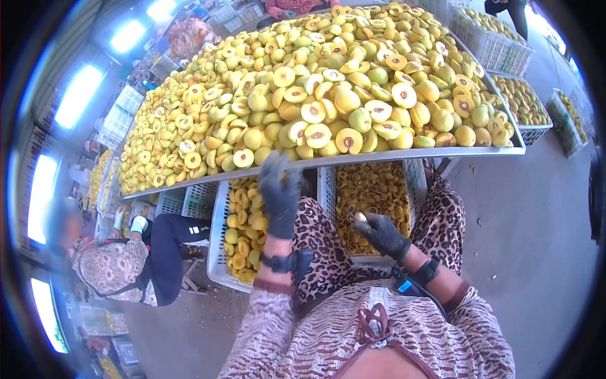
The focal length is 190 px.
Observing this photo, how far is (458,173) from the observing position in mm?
717

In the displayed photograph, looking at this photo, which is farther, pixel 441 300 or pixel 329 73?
pixel 329 73

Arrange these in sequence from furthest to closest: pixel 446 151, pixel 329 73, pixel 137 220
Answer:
pixel 137 220 → pixel 329 73 → pixel 446 151

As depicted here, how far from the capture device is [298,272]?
1.249 ft

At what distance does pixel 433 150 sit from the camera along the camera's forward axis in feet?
1.268

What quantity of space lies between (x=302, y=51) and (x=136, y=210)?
158.3 centimetres

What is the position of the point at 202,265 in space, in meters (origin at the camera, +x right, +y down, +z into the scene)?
(-0.665, 0.434, 1.018)

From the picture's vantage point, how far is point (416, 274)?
0.318 m

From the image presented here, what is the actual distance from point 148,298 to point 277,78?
102.7cm

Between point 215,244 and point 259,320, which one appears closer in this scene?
point 259,320

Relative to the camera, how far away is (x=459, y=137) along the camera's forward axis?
0.375 meters

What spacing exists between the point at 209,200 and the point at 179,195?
25.8 cm

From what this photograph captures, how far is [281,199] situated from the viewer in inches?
13.92

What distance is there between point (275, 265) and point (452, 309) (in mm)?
356

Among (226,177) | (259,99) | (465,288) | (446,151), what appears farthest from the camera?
(226,177)

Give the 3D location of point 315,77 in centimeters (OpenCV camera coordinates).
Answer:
(1.8, -31.7, 45.1)

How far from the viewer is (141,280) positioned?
543mm

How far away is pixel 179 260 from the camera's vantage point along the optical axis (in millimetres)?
734

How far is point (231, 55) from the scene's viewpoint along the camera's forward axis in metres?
0.664

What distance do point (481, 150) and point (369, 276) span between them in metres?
0.459

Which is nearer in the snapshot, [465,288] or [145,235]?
[465,288]

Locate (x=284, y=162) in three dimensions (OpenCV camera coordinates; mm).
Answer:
(-50, -65, 377)

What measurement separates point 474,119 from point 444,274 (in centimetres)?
40.5
